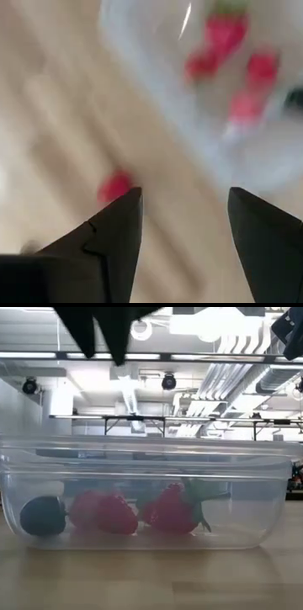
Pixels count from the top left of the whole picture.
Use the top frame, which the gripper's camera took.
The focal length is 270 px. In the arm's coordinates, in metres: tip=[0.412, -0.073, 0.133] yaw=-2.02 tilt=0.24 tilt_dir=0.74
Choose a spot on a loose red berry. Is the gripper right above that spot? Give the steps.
Loose red berry: pixel (115, 185)
Going straight down, the gripper lands at: (214, 135)
Error right in the picture ≈ -0.091 m
Error up in the picture ≈ -0.051 m
Picture right, in the arm's axes = (cos(yaw), sin(yaw)) = (cos(-2.02), sin(-2.02)) = (-0.434, -0.901)
Picture up, in the arm's axes = (-sin(yaw), cos(yaw)) = (0.901, -0.434)
Move = error right * picture right + error up * picture up = -0.091 * (-0.434, -0.901) + (-0.051) * (0.901, -0.434) = (-0.006, 0.104) m
Target = tip + move = (0.412, -0.073) + (-0.006, 0.104) = (0.406, 0.031) m
Distance to move = sqrt((-0.006)^2 + 0.104^2) = 0.104 m
Lined up (within 0.02 m)? 0.104 >= 0.02, so no
